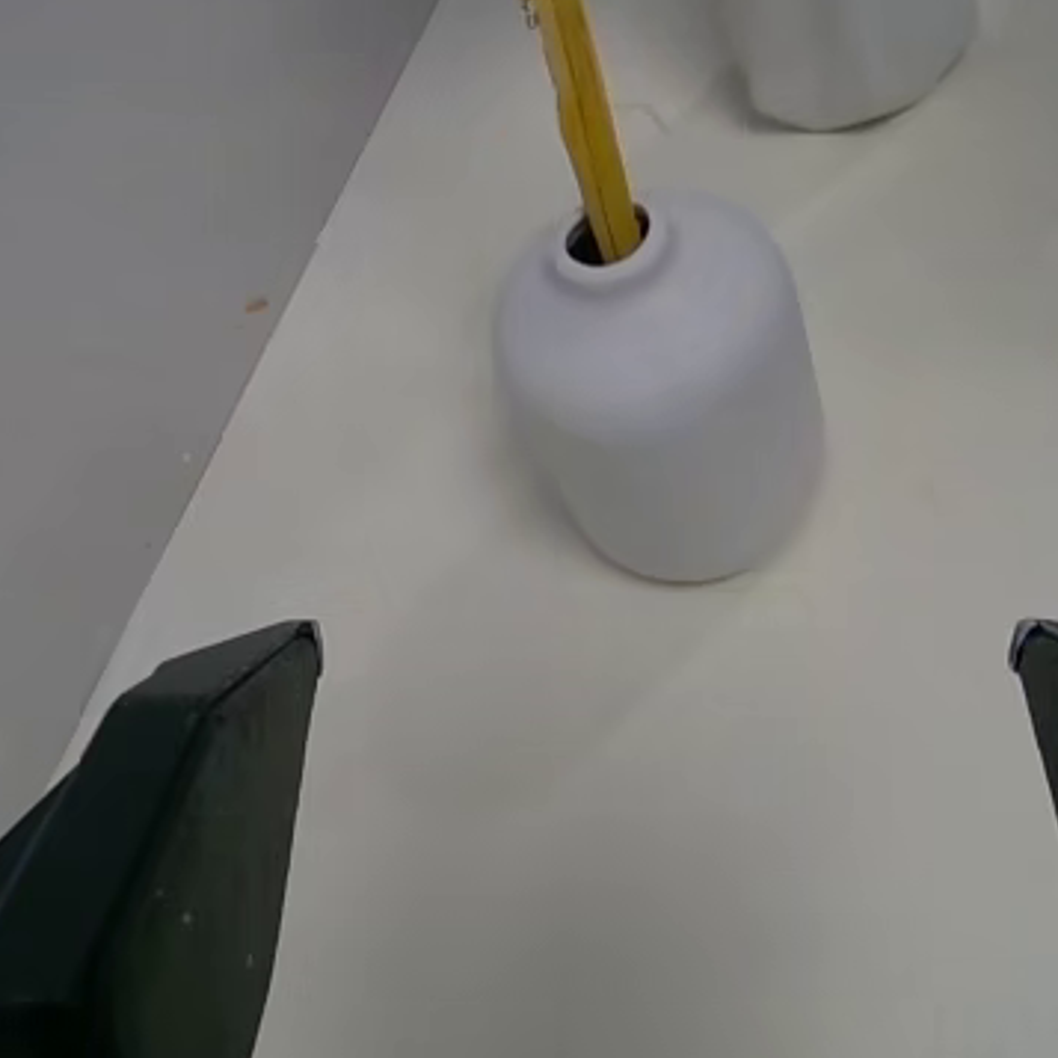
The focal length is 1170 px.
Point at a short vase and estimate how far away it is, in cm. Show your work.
Location: (662, 386)
Edge pixels: (508, 424), (810, 363)
Apparent size = sqrt((810 - 508)**2 + (424 - 363)**2) = 308 px
Physical size ~ 7.0 cm
Depth = focal length * physical size / apparent size = 1170 * 7.0 / 308 = 26.6 cm
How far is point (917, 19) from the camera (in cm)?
34.0
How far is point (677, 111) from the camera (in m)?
0.39
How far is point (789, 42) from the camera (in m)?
0.34
